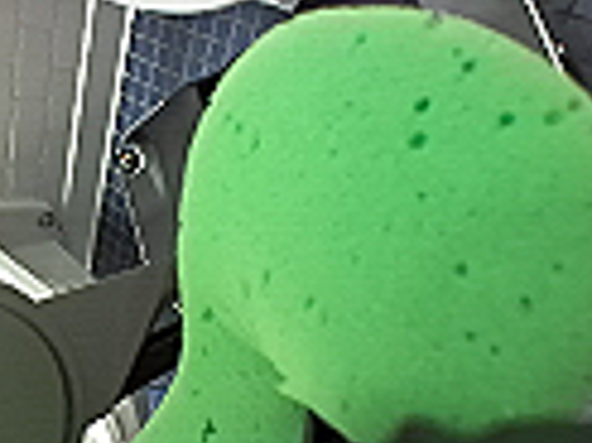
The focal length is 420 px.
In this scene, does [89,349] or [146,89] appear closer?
[89,349]

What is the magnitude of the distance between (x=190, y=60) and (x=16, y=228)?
62.4 centimetres

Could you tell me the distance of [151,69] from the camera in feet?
3.386

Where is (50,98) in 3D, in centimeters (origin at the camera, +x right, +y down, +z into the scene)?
(-66.7, -33.4, 111.8)

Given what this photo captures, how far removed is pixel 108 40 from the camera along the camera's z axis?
1.087 metres

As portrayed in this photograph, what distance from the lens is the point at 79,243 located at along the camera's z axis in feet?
4.286

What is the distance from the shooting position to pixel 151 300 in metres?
0.294

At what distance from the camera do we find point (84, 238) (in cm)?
129.5

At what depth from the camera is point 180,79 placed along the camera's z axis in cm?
99.2

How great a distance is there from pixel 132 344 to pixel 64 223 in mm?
1206

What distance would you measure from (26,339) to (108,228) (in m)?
1.143

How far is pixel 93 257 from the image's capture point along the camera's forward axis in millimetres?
1314

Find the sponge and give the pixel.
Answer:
(406, 223)

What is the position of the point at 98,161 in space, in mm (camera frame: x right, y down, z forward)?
(-577, -176, 1210)

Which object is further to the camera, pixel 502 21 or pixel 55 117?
pixel 55 117

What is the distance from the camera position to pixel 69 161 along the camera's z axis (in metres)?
1.241

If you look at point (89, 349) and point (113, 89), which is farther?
point (113, 89)

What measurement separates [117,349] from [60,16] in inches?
43.35
